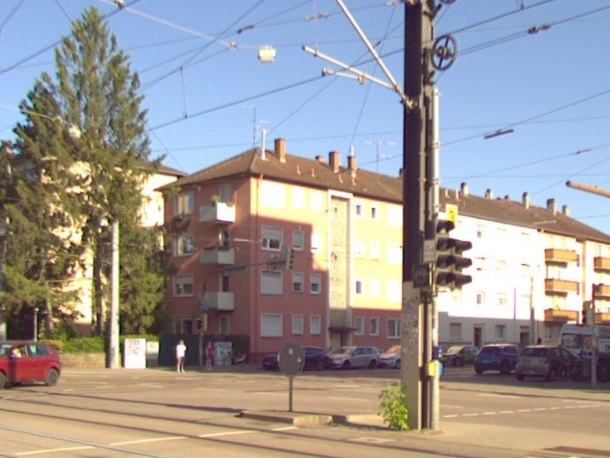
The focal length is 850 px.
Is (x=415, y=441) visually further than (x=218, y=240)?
No

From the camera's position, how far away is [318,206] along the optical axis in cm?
5924

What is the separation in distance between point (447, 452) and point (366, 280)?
1998 inches

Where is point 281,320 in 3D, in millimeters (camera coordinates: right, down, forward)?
(-1568, 5821, 55780)

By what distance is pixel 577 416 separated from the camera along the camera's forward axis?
18593mm

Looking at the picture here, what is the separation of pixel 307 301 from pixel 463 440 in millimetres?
44968

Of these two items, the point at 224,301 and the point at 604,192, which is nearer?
the point at 604,192

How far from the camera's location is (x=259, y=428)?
1478 centimetres

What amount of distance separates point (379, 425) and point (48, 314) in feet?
133

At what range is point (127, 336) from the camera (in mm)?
56489

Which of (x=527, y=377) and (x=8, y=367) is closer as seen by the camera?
(x=8, y=367)

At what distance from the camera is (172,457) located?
10810 millimetres

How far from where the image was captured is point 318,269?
58.7m

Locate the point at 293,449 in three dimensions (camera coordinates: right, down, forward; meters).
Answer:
(-0.17, 2.96, 11.56)

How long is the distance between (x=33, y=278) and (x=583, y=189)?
44.9 metres

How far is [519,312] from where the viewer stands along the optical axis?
76.2 m

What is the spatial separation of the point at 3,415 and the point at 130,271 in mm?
33187

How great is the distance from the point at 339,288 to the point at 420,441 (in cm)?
4781

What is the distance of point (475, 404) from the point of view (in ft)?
72.0

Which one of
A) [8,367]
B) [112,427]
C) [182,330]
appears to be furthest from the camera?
[182,330]

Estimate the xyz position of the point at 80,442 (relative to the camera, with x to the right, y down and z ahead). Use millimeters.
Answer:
(-3361, 3098, 12627)

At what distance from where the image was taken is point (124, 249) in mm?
50047

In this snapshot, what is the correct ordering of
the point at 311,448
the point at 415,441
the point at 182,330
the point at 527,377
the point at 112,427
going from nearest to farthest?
1. the point at 311,448
2. the point at 415,441
3. the point at 112,427
4. the point at 527,377
5. the point at 182,330
